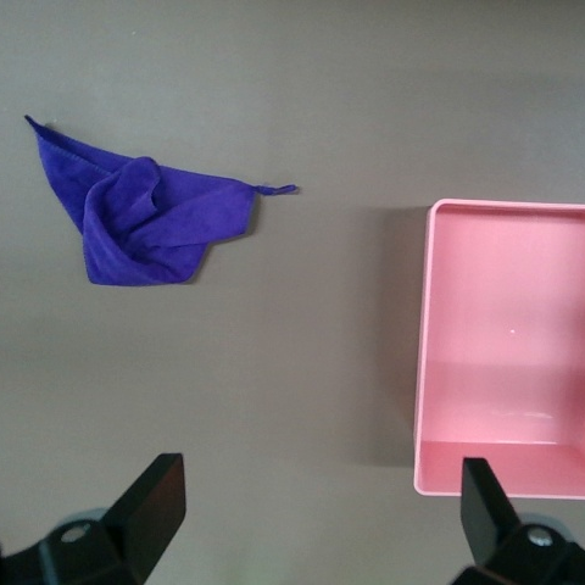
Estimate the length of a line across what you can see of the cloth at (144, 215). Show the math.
Actual size ≈ 14.6 cm
Endpoints: (127, 286), (158, 164)
Apparent size = sqrt((158 - 127)^2 + (286 - 164)^2) = 126 px
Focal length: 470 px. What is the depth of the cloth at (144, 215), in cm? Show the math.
Depth = focal length * actual size / apparent size = 470 * 14.6 / 126 = 54.5 cm
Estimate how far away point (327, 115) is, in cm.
53.0
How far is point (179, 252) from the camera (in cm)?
55.5
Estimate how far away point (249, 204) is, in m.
0.539
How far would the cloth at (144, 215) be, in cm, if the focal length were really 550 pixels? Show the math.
Depth = focal length * actual size / apparent size = 550 * 14.6 / 126 = 63.7 cm
